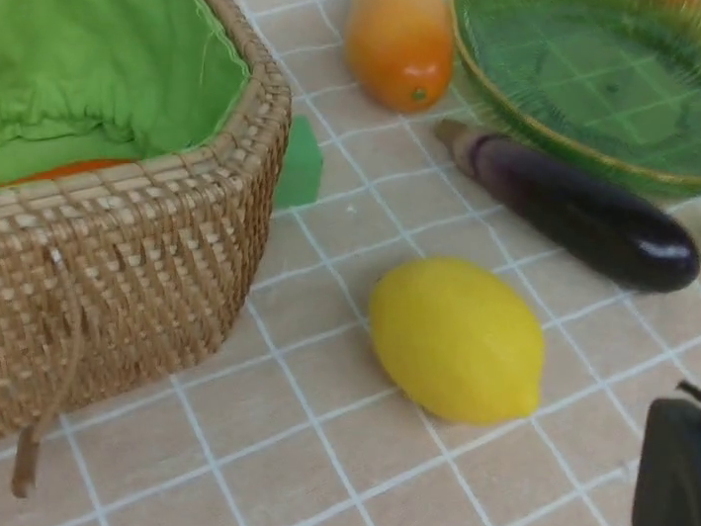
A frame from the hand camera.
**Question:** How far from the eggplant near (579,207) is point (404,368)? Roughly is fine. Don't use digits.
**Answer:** fourteen centimetres

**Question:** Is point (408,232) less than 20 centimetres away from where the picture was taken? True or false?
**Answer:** false

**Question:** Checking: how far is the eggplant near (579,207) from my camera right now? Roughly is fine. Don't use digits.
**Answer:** forty-six centimetres

